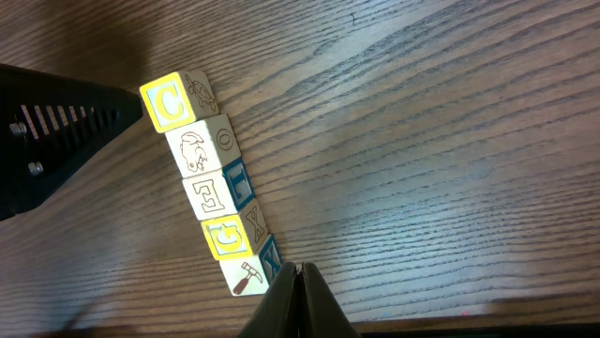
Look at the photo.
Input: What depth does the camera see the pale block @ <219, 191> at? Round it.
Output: Estimated at 0.19 meters.
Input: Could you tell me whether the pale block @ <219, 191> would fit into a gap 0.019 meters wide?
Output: nope
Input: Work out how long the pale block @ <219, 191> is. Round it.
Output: Maybe 0.04 meters.
